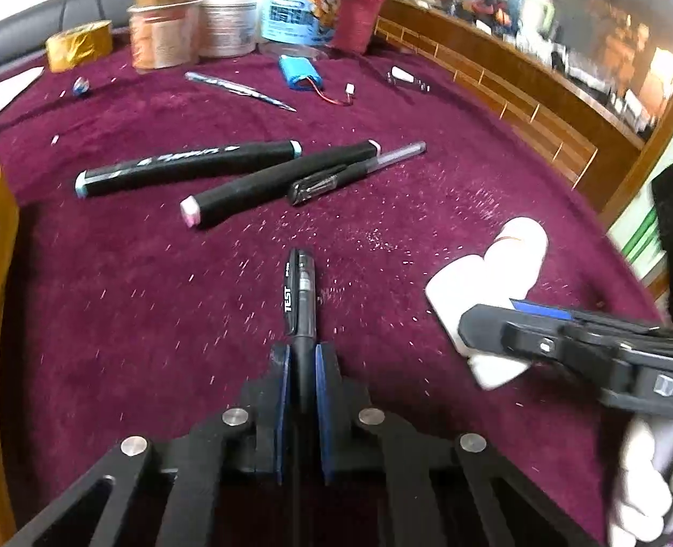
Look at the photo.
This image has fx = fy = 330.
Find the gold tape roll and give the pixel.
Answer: x=79, y=44
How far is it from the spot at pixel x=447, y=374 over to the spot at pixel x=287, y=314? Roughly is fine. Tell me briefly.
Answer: approx 8 cm
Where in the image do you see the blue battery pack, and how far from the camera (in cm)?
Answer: x=302, y=74, 28 cm
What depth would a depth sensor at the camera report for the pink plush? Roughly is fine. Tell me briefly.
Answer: I can't tell, because I don't see any pink plush.
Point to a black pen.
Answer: x=300, y=291
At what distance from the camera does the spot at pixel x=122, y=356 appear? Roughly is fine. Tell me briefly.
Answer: It's roughly 11 cm from the lens.
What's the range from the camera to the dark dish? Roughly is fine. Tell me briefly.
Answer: This image doesn't seem to have a dark dish in it.
